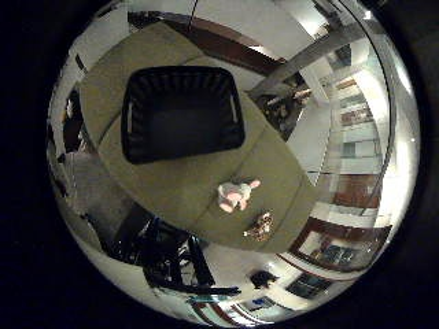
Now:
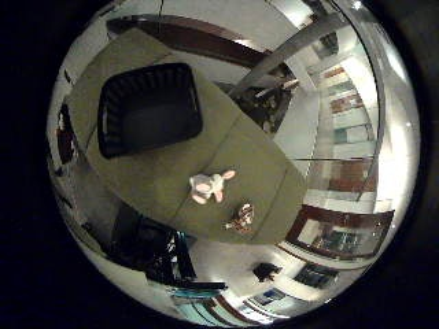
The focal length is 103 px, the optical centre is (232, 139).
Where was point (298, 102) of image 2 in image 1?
[309, 112]
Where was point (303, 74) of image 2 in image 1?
[316, 85]
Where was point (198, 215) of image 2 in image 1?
[220, 223]
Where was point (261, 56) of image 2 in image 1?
[275, 64]
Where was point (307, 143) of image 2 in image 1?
[317, 155]
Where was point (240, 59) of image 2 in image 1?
[255, 66]
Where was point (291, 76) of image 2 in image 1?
[304, 85]
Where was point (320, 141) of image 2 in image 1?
[329, 154]
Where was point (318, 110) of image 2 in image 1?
[330, 122]
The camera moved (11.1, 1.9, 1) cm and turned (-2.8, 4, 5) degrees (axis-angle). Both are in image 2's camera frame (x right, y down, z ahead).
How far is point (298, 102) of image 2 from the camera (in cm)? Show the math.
Match in image 1: (309, 112)
Lens distortion: too large to triangulate
Estimated depth ≈ 417.0 cm
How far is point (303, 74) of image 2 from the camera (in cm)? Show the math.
Match in image 1: (316, 85)
Lens distortion: too large to triangulate
Estimated depth ≈ 334.3 cm
